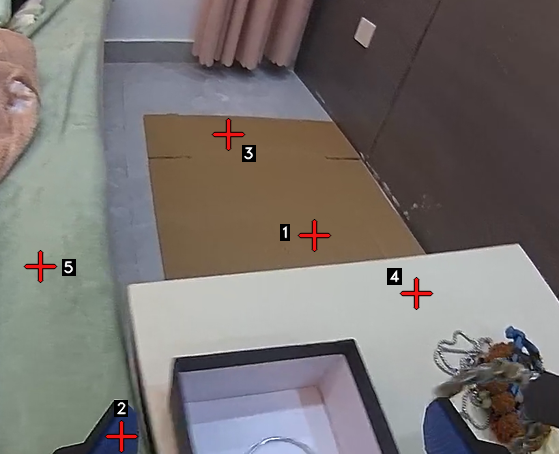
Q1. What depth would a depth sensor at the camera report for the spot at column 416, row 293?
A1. 361 millimetres.

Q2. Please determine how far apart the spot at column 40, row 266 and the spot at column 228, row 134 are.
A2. 1072 millimetres.

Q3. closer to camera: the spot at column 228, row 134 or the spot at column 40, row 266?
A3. The spot at column 40, row 266.

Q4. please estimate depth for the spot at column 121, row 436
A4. 91 millimetres.

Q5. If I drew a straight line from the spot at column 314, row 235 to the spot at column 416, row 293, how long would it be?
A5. 706 millimetres.

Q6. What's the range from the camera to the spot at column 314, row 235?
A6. 1065 millimetres.

